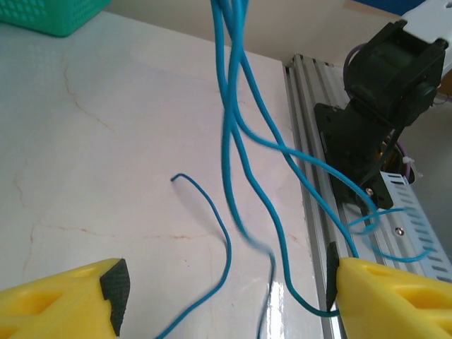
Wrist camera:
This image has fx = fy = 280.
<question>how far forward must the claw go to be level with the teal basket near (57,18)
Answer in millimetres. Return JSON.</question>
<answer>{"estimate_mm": 361}</answer>
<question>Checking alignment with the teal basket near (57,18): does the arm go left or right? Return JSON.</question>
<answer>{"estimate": "left"}</answer>
